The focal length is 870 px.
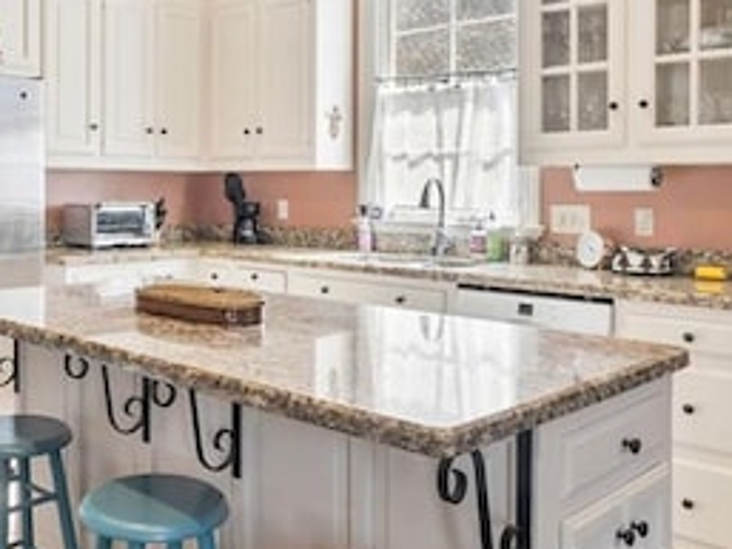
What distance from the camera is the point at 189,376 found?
159 centimetres

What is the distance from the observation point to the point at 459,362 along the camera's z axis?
1.77 m

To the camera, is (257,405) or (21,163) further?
(21,163)

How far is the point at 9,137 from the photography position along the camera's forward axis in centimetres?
349

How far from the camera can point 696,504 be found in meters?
3.14

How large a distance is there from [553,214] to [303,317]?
2.00 metres

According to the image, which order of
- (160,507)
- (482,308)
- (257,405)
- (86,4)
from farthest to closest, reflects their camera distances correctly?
(86,4), (482,308), (160,507), (257,405)

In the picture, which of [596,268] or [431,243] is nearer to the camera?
[596,268]

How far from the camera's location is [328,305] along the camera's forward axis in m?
2.48

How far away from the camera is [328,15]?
175 inches

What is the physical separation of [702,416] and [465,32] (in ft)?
6.86

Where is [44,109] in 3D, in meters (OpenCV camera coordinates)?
(-1.52, -0.78, 3.86)

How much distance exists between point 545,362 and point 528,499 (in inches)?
11.7

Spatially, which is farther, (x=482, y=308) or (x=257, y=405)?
(x=482, y=308)

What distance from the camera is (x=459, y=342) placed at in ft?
6.51

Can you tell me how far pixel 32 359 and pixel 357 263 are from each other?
168cm

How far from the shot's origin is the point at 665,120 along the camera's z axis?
3.40m

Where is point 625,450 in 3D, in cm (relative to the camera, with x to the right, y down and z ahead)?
(48, 33, 185)

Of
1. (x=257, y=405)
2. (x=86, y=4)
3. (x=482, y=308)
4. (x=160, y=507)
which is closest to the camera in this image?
(x=257, y=405)

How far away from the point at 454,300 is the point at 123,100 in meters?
2.15

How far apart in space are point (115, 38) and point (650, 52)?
2.60 meters

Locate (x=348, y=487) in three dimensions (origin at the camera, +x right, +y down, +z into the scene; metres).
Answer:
(-0.05, 0.43, 1.85)

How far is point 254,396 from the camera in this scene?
1.50 m
